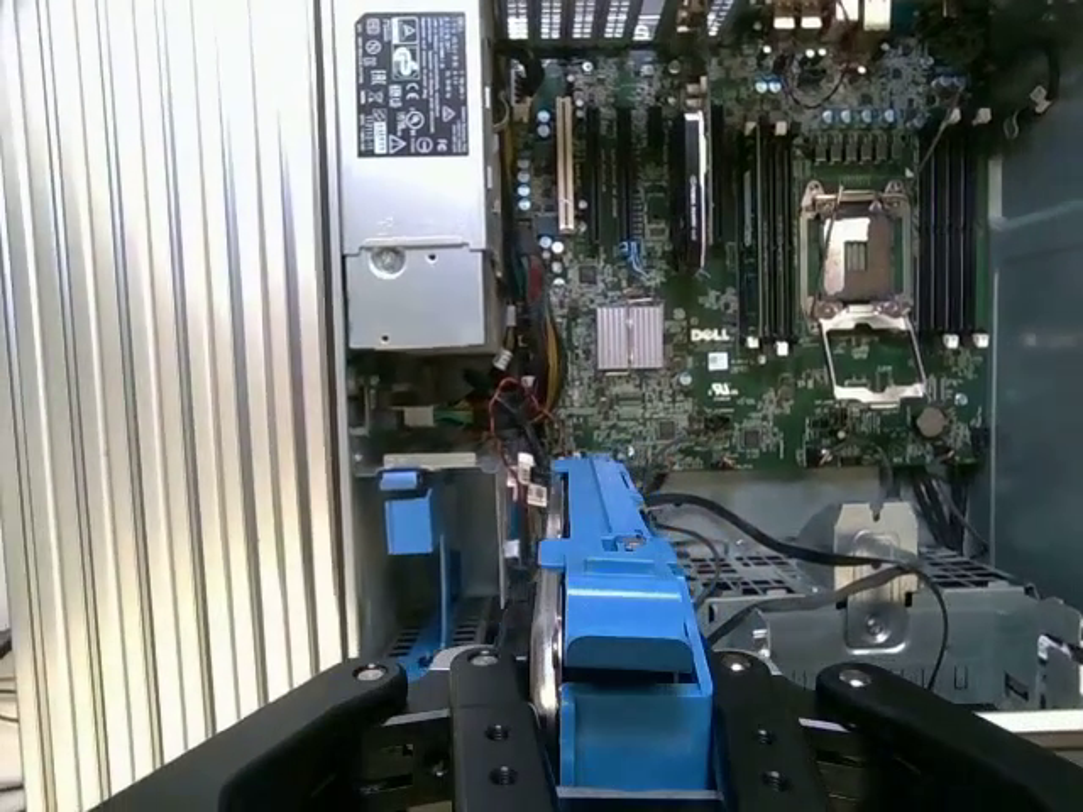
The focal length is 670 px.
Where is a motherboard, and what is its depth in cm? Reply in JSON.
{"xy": [791, 322], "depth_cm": 45.4}
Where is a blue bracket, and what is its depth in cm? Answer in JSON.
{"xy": [637, 689], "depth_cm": 10.0}
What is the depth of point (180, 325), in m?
0.479
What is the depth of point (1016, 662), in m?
0.374
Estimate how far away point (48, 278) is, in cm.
47.7
